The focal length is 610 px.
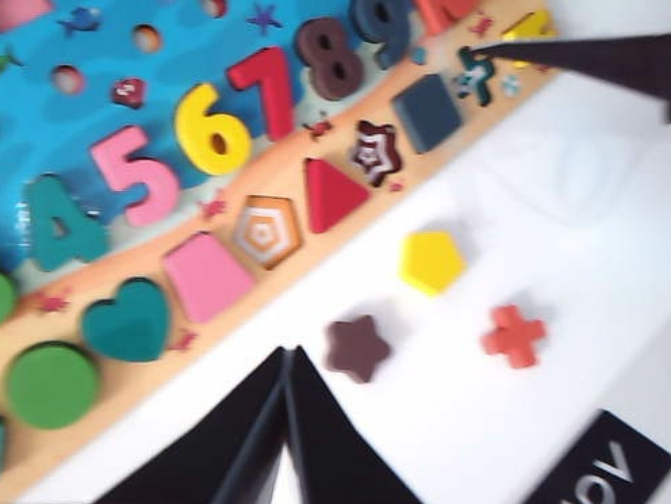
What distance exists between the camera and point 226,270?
0.760 ft

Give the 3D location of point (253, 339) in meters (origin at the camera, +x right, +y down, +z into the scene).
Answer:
(-0.033, 0.035, 0.243)

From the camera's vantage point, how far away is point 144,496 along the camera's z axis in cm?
6.6

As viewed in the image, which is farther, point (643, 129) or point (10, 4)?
point (643, 129)

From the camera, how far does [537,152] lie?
0.318 meters

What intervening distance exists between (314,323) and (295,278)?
0.020 metres

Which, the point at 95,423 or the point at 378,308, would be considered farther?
the point at 378,308

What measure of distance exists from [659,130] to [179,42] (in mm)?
273

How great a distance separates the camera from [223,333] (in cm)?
23.7

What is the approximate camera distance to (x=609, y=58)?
0.664 ft

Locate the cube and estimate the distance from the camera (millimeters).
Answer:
(428, 110), 281 millimeters

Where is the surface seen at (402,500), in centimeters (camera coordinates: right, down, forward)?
(0.7, 2.7, 6.7)

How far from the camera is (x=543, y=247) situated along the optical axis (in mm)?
313

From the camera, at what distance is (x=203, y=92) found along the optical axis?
228mm

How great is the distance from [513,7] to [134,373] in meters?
0.250

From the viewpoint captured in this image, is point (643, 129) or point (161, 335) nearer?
point (161, 335)

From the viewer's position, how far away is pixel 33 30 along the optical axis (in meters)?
0.205

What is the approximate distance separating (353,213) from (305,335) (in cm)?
5.7
